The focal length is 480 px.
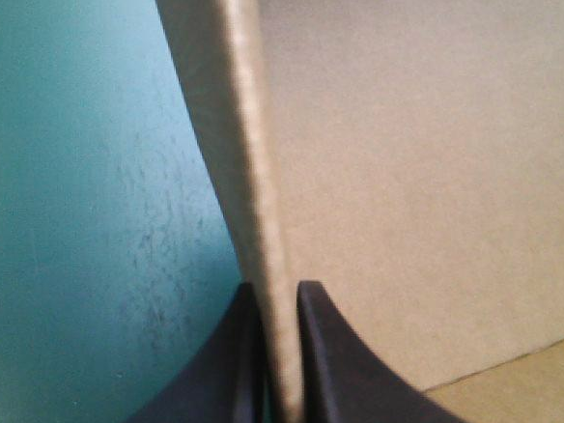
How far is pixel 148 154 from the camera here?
1.145ft

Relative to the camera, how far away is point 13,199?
1.058 feet

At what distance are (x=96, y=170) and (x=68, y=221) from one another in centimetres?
4.1

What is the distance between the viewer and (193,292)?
0.33 meters

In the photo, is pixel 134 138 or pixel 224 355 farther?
pixel 134 138

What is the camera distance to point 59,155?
0.34m

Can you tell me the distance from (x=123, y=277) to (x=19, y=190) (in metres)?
0.09

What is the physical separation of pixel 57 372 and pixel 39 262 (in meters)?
0.07

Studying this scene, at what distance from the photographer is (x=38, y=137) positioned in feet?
1.11

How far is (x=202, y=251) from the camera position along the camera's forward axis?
0.34m

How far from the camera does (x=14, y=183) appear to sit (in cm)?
32.6

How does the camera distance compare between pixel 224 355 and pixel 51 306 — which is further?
pixel 51 306

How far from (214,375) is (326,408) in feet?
0.07

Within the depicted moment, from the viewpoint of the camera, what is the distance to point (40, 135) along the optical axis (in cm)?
33.9

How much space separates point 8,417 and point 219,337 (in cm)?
26.4

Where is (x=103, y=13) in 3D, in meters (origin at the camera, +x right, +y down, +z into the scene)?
(-0.142, -0.158, 0.376)

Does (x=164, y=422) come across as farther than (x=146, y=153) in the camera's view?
No

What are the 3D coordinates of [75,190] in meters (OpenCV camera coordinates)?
(-0.143, -0.015, 0.332)

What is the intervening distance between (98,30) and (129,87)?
0.06 meters

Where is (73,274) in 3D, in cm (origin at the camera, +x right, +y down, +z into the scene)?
(-13.6, 4.1, 31.6)

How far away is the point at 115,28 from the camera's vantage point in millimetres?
374
